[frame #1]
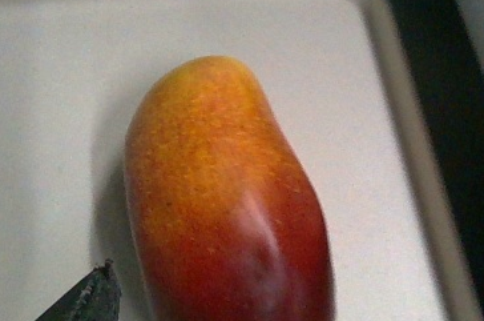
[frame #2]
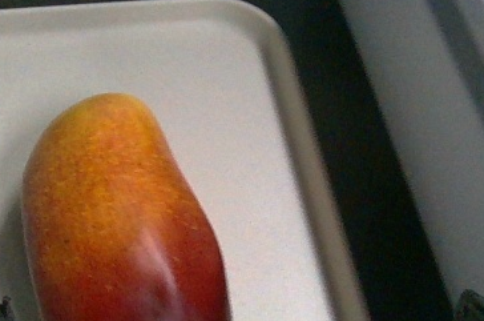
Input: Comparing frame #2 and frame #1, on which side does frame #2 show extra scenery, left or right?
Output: Right.
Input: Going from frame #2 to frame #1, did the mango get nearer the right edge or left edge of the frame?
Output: Right edge.
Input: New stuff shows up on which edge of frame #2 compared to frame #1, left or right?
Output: Right.
